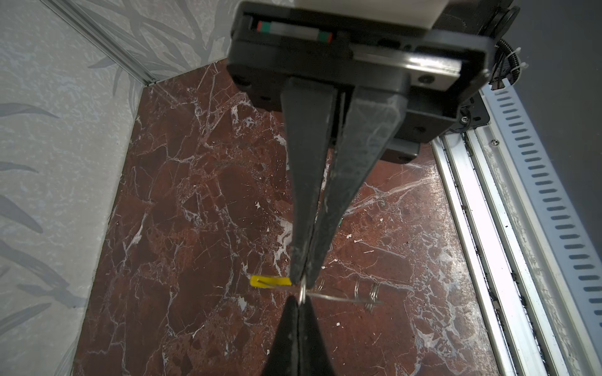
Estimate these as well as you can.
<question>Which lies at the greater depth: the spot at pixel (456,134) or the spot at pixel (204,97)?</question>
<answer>spot at pixel (204,97)</answer>
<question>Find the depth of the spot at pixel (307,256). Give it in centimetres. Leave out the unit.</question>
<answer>9.0</answer>
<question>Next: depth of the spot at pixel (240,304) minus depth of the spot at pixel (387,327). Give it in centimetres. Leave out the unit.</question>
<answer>6.8</answer>
